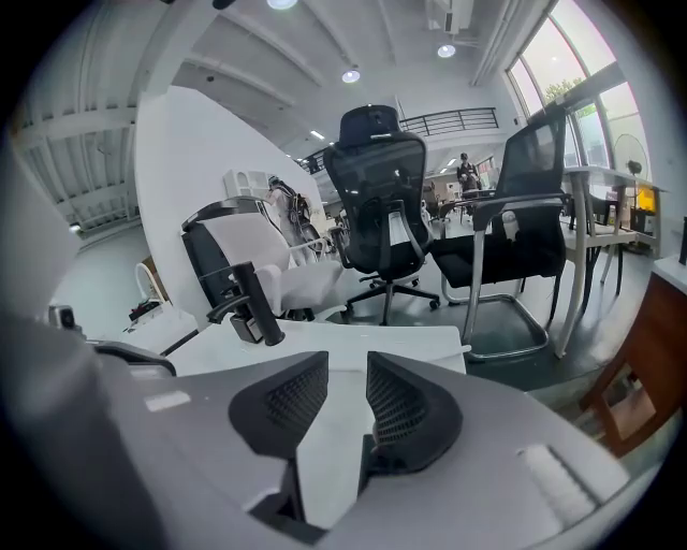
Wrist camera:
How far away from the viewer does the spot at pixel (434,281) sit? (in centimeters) 130.9 centimeters
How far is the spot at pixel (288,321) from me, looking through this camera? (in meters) 0.367 meters
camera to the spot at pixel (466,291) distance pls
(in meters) 1.013 meters
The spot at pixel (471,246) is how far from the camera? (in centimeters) 60.6 centimeters
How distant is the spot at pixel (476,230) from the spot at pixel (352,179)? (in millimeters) 544 millimeters
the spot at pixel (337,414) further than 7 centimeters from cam Yes
